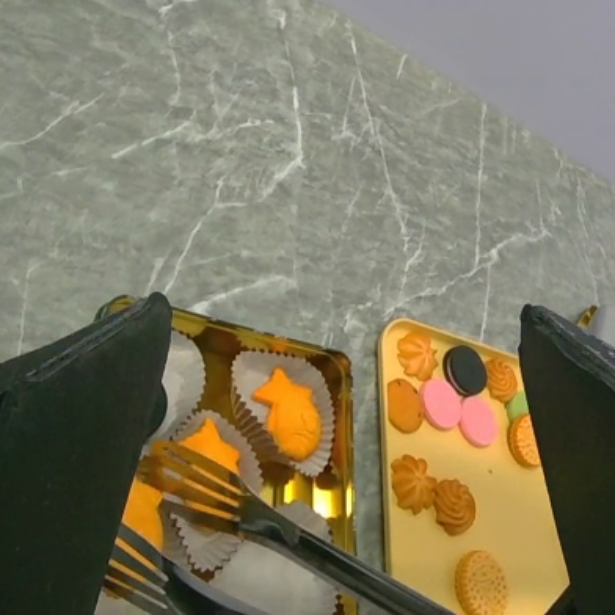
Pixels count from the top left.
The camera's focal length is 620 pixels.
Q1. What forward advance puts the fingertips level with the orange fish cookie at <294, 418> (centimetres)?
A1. 9.1 cm

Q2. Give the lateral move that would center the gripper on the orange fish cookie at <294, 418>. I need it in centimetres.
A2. Left: 4.4 cm

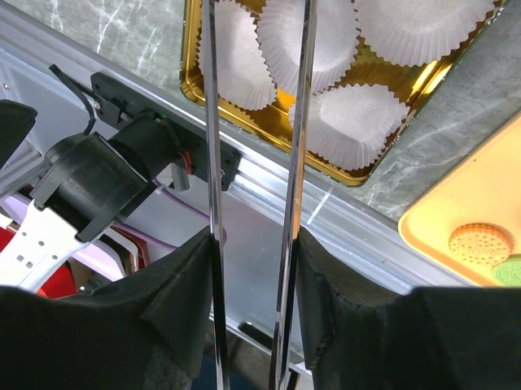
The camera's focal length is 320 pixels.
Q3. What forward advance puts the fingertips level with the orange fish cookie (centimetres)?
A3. 6.9 cm

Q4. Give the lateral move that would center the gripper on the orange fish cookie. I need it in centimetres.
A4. Right: 19.2 cm

